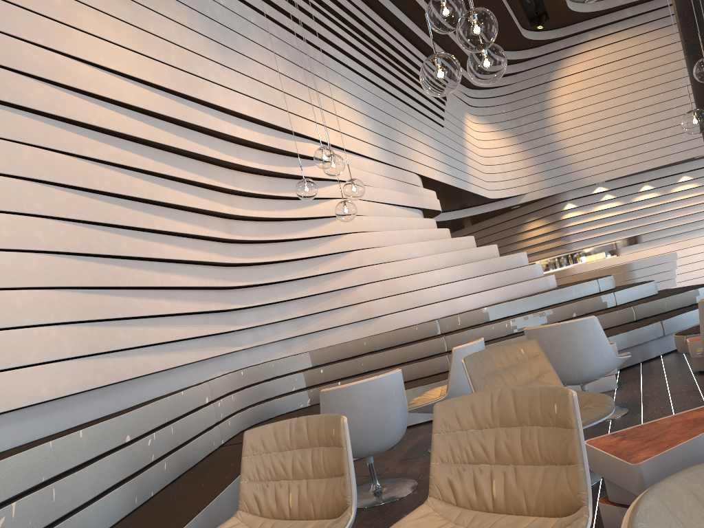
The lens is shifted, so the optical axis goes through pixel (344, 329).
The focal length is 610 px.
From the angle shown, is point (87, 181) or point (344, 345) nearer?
point (87, 181)

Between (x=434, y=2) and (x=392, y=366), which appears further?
(x=392, y=366)

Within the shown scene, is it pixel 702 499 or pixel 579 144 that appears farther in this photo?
pixel 579 144

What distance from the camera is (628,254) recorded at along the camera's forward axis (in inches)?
545

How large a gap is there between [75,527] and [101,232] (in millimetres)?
1611

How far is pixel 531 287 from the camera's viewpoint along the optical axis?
7232 mm

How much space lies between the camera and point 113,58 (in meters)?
3.59

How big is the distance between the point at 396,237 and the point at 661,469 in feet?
15.9

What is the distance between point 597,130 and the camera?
12.7 metres

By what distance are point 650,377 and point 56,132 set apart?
5.01 m

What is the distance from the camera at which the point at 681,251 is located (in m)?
13.8

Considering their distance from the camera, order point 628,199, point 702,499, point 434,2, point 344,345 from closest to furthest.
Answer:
point 702,499 → point 434,2 → point 344,345 → point 628,199

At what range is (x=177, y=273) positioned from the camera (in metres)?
4.25

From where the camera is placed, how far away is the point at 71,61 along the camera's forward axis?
3320 millimetres

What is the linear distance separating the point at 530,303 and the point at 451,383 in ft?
9.45

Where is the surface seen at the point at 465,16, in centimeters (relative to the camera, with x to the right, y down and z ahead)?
(48, -126, 243)

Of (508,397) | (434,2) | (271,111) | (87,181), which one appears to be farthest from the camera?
(271,111)

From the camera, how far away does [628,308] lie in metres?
6.60

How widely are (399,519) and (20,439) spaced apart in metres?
1.95

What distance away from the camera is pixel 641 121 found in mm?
12529

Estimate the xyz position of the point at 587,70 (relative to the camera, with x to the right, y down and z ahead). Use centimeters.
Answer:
(508, -543, 1270)

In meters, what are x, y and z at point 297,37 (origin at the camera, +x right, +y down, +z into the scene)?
(-0.46, -2.85, 5.91)

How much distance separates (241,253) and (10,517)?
3161mm
